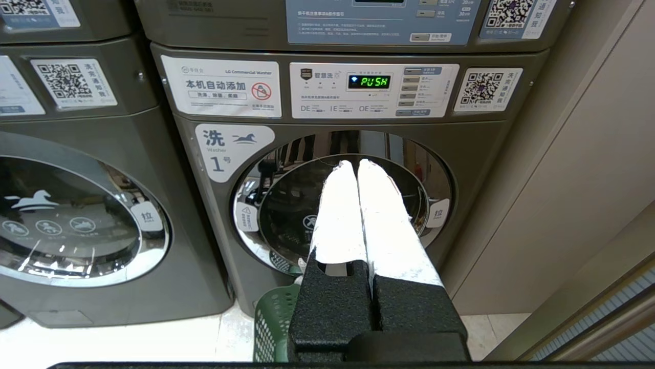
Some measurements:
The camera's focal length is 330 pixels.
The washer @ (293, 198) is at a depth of 0.771 meters.
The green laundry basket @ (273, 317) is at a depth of 0.990 meters.
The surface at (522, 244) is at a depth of 0.935 meters.
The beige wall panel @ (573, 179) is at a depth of 0.754 meters.
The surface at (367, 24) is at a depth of 0.493 meters.
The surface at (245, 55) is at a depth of 0.522 meters.
